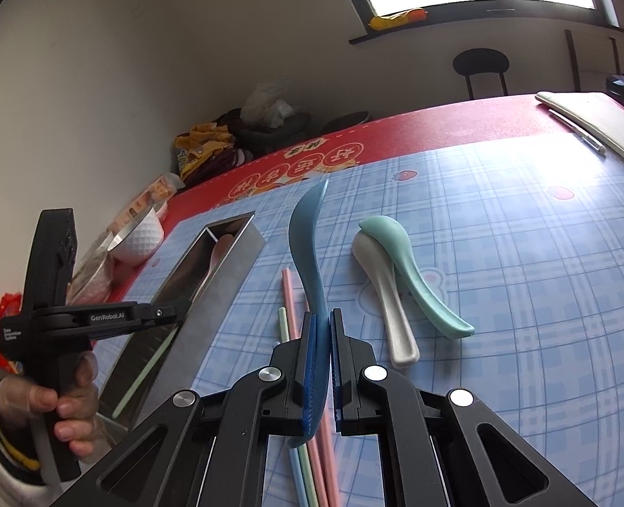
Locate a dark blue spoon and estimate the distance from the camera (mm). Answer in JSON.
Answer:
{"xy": [306, 236], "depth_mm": 136}

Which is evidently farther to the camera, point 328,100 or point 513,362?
point 328,100

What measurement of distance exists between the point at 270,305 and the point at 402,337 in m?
0.128

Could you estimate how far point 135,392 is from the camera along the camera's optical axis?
8.72 inches

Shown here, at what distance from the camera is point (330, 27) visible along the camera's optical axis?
34.72 inches

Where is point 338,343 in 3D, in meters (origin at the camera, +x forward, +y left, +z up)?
(0.092, -0.009, -0.032)

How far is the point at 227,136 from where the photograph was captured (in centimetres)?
98.4

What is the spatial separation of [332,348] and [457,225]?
17.5 cm

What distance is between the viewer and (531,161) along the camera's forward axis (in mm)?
218

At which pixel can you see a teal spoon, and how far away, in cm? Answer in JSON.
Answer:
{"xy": [410, 272], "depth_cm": 18.3}

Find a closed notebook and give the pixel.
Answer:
(609, 130)

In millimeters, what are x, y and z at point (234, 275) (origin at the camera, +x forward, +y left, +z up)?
(275, 80, -22)

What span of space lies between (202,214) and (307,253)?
0.470 meters

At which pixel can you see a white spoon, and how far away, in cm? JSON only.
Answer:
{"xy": [388, 298], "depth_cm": 18.4}

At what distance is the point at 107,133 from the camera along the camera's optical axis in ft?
2.421

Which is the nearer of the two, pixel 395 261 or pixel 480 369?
pixel 480 369

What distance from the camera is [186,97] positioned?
1081mm

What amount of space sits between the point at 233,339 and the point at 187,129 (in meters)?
1.194

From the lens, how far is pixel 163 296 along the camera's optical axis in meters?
0.280

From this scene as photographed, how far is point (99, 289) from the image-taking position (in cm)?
44.7

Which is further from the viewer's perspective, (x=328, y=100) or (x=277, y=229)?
(x=328, y=100)
